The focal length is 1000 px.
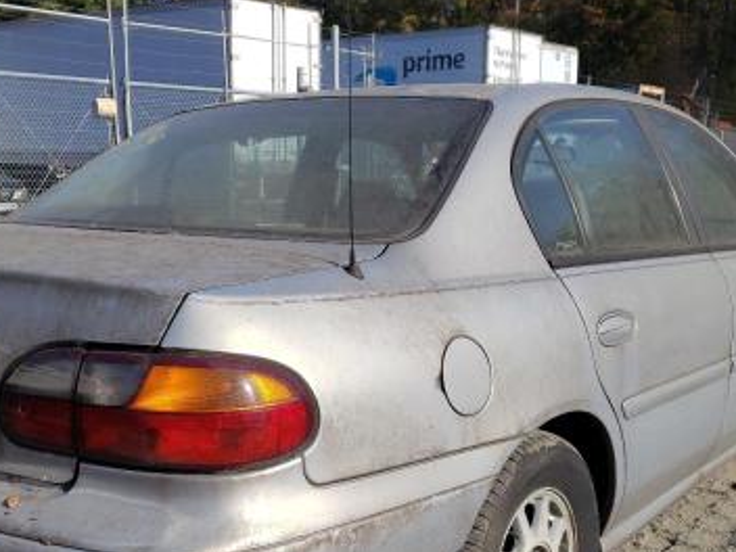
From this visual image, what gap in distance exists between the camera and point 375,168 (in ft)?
8.71

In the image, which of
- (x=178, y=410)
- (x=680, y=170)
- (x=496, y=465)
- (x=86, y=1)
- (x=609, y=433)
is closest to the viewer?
(x=178, y=410)

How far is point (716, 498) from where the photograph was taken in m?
4.12

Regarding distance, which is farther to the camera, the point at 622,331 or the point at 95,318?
the point at 622,331

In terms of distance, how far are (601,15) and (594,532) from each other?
160 feet

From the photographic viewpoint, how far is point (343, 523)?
1879mm

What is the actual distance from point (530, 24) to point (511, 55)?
1124 inches

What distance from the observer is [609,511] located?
2.81 m

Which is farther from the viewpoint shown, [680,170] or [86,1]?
[86,1]

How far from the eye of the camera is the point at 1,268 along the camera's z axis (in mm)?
2068

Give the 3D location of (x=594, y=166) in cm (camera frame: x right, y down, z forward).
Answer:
(69, -33, 310)

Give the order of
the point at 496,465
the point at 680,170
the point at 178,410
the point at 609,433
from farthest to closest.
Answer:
the point at 680,170
the point at 609,433
the point at 496,465
the point at 178,410

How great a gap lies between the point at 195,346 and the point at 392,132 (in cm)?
119

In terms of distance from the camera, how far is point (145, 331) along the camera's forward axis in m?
1.82

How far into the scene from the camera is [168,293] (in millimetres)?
1861

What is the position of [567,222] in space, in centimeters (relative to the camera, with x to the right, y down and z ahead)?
(55, -14, 281)

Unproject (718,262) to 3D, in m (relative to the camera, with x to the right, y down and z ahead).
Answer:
(1.19, -0.04, 3.49)

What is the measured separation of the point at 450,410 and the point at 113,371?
28.6 inches

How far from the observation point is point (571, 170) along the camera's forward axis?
9.71 ft

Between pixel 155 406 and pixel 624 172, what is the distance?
1.98m

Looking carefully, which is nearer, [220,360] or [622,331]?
[220,360]

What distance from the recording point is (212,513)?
175 centimetres

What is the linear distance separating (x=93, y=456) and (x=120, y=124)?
39.0 ft
